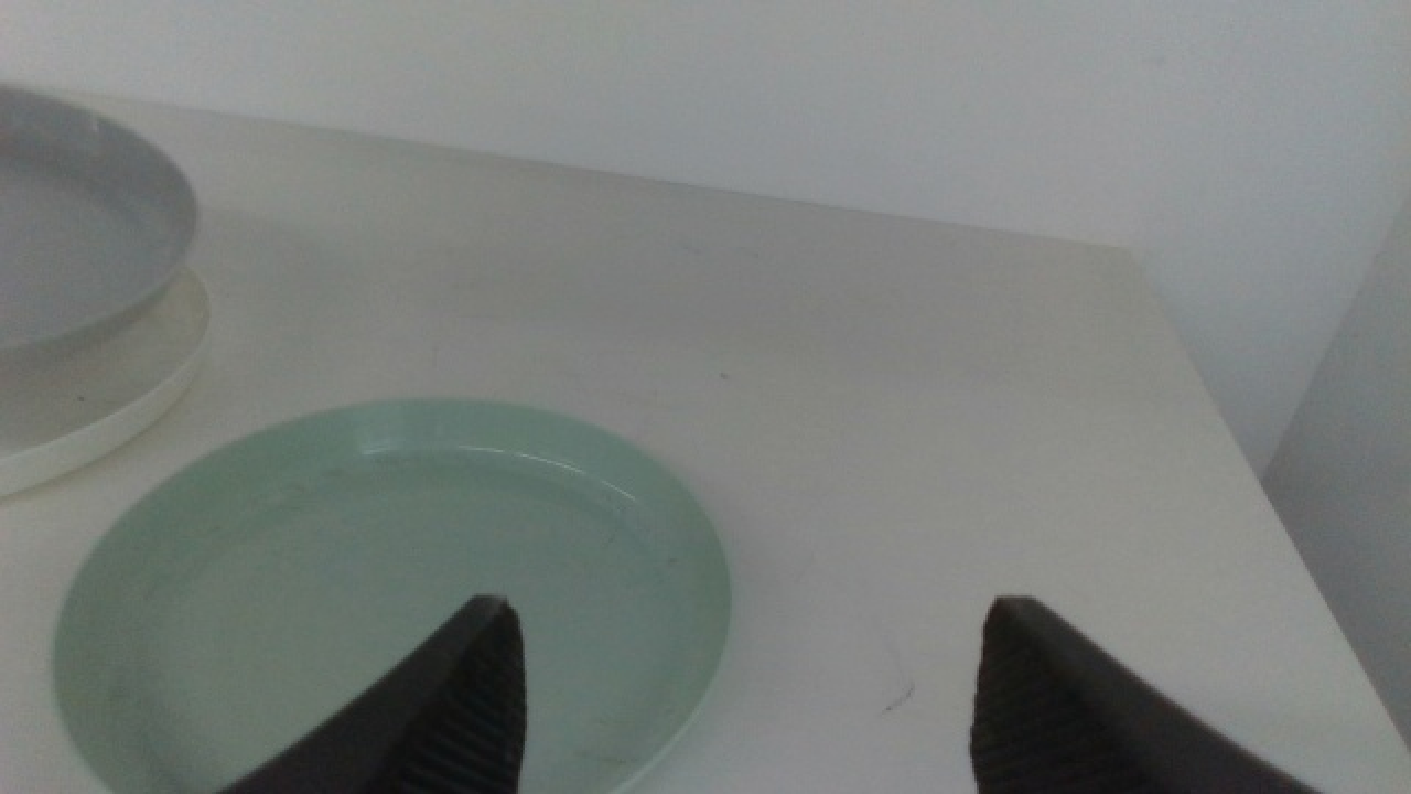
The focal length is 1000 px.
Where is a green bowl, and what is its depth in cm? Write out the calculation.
Position in the image: (378, 596)
Opposite edges: (67, 596), (730, 596)
Size in pixels = 730 - 67 = 663 px
Actual size ≈ 19.3 cm
Distance from the camera = focal length * actual size / size in pixels = 1000 * 19.3 / 663 = 29.1 cm
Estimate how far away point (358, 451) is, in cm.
36.4
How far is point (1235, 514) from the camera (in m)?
0.408
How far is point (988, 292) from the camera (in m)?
0.556
